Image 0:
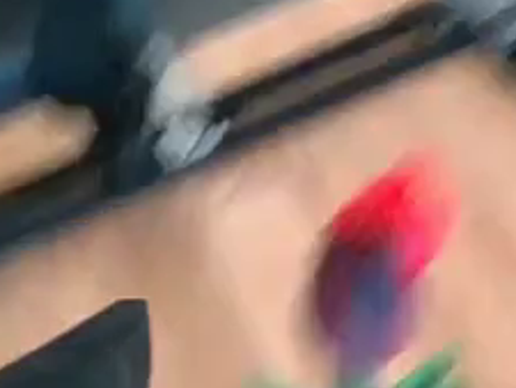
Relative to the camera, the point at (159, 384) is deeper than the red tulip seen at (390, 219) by 36.0 cm.
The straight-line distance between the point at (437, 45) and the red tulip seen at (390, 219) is 57.8 cm.
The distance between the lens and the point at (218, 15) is 241.6 cm.
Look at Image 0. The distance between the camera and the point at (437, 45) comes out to 76.5 cm.
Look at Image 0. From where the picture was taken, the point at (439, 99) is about 73.5 cm away.
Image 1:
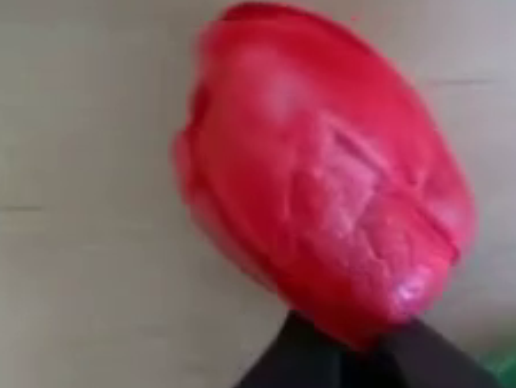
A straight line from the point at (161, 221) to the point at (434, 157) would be 4.7 cm long.
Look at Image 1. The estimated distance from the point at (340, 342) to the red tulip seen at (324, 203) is 1.8 cm.
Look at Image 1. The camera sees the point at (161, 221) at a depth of 12.4 cm.
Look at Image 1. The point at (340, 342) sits 9.1 cm from the camera.
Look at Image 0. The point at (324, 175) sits 70.2 cm from the camera.
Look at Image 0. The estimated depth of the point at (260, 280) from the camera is 63.7 cm.
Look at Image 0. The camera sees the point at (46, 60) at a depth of 63.4 cm.
